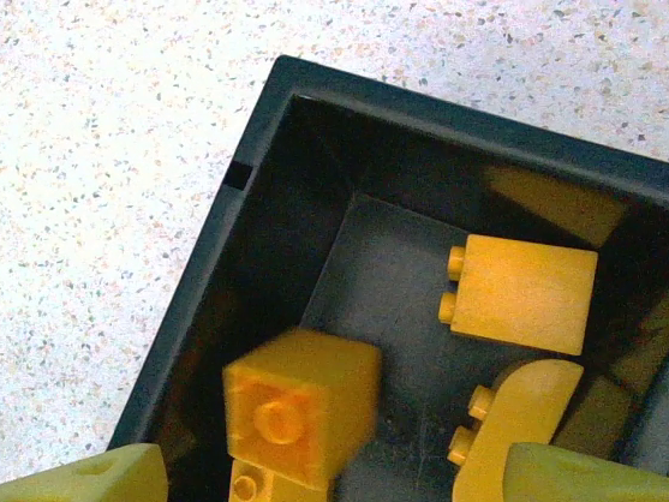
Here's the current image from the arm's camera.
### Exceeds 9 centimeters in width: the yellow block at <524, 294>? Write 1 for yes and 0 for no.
0

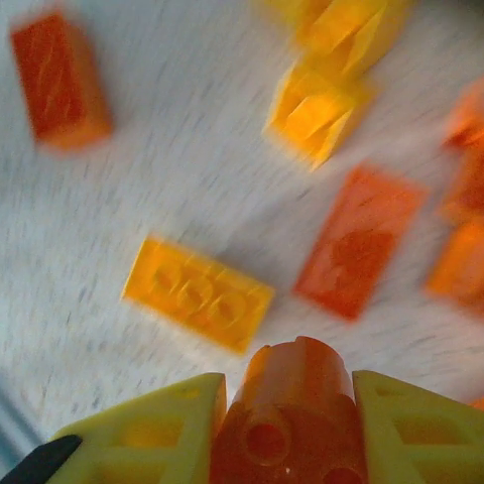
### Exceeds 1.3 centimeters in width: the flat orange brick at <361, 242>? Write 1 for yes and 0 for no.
1

